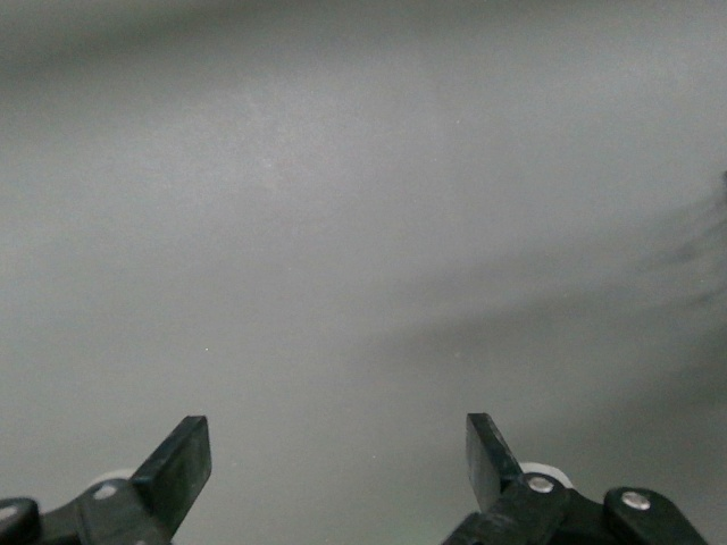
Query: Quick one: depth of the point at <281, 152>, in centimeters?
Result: About 52.9 cm.
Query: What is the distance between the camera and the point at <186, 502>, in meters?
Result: The depth is 0.131 m.
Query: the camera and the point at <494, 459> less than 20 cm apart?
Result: Yes
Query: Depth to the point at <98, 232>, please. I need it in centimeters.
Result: It's 54.8 cm away.
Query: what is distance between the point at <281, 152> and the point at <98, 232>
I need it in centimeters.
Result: About 25.3 cm.
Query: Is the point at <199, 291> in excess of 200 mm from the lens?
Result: Yes
